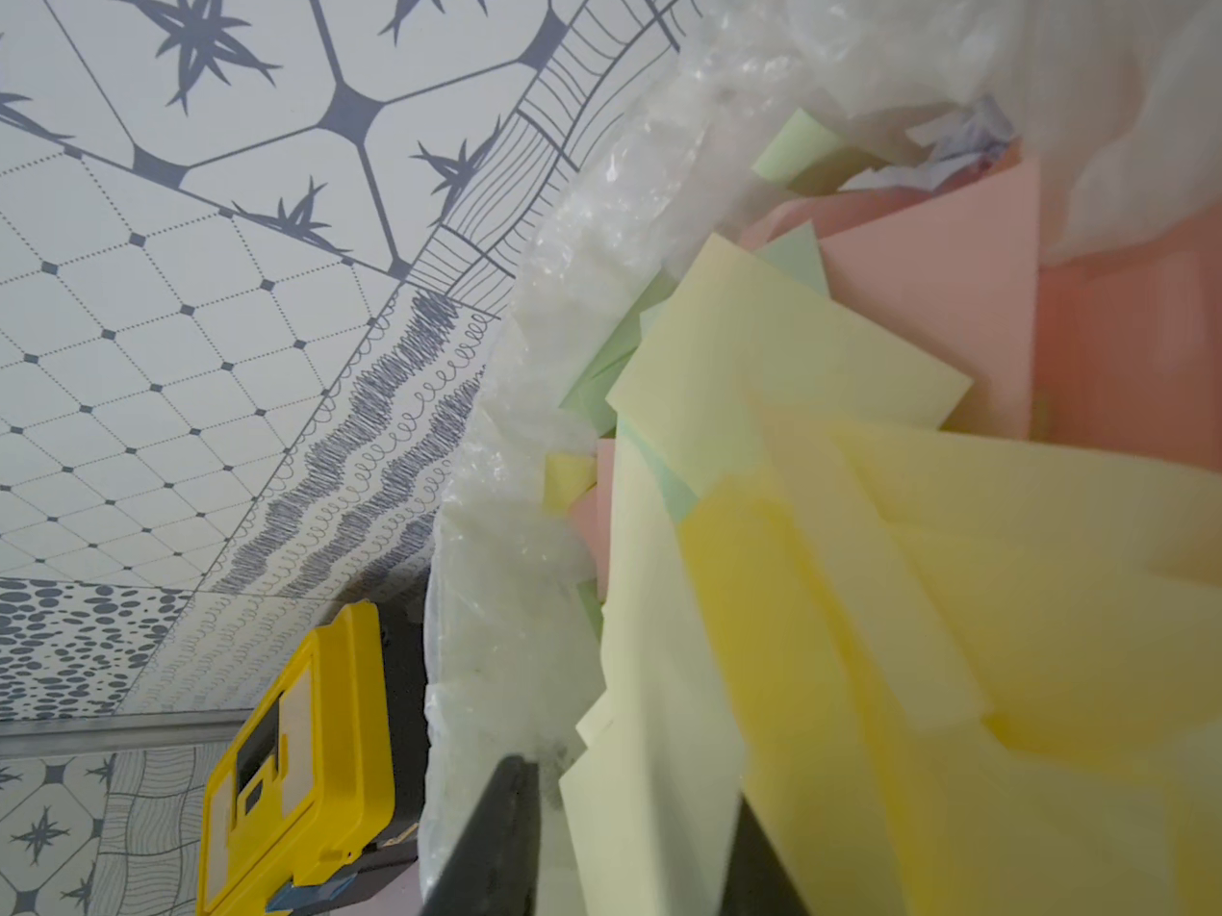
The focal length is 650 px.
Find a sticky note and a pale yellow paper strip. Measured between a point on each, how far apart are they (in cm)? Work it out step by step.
Sticky note: pixel (932, 269), depth: about 12.5 cm
Pale yellow paper strip: pixel (1106, 506), depth: about 8.5 cm
Difference across the image: about 3.8 cm
Depth difference = 12.5 - 8.5 = 4.0 cm
Distance = sqrt(difference across the image^2 + depth difference^2) = sqrt(3.8^2 + 4.0^2) = 5.5 cm
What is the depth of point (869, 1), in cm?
10.9
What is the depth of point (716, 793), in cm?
9.4
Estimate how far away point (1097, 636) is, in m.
0.081
